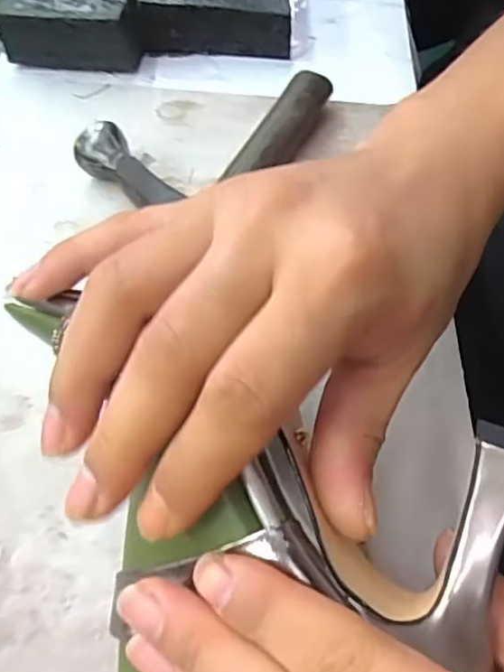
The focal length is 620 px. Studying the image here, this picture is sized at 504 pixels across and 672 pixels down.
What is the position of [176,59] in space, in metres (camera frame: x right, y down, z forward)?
(-0.043, -0.168, 0.386)

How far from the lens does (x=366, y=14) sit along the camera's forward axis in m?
0.40

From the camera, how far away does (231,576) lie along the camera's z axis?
0.545ft

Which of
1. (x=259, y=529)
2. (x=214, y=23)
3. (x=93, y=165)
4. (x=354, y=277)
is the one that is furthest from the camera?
(x=214, y=23)

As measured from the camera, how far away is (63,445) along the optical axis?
0.630ft

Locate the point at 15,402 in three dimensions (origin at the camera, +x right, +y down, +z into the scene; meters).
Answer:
(-0.098, 0.028, 0.286)

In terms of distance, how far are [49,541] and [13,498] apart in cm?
2.4

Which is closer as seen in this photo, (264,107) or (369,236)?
(369,236)

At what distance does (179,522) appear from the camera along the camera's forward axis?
0.17m

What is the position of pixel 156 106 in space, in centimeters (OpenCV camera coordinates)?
(-5.2, -13.3, 36.9)

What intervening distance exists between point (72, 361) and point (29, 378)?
113 millimetres

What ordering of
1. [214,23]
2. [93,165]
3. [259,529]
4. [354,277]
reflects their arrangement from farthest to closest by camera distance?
[214,23] → [93,165] → [259,529] → [354,277]

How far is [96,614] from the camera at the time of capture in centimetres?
24.4

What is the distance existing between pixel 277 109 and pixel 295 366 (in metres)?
0.21

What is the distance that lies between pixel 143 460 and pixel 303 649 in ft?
0.22

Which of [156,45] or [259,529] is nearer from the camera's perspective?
[259,529]

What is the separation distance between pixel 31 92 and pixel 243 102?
0.401 feet

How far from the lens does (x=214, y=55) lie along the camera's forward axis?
1.255ft

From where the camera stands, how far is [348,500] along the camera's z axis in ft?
0.58

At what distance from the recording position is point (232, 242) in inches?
6.77

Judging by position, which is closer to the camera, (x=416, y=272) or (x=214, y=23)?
(x=416, y=272)

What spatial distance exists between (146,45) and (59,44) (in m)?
0.05

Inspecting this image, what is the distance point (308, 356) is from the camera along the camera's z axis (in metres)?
0.16
